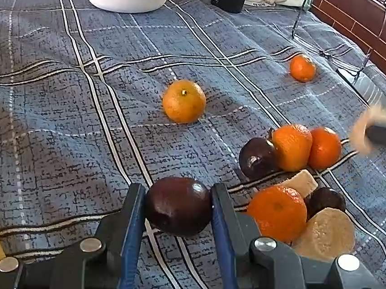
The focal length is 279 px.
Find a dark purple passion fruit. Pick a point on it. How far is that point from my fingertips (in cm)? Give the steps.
Where the fingertips would meet: pixel (177, 191), depth ≈ 13.1 cm
Dark purple passion fruit: pixel (178, 205), depth ≈ 10.6 cm
Ahead = object depth - fingertip depth = 10.6 - 13.1 = -2.5 cm
Right of the fingertips ≈ 0.0 cm
Down from the fingertips ≈ -0.1 cm
Total distance = sqrt(ahead^2 + right^2 + down^2) = sqrt((-2.5)^2 + 0.0^2 + (-0.1)^2) = 2.5 cm
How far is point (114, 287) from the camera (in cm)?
6.5
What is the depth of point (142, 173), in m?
0.180
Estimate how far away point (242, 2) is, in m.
0.443
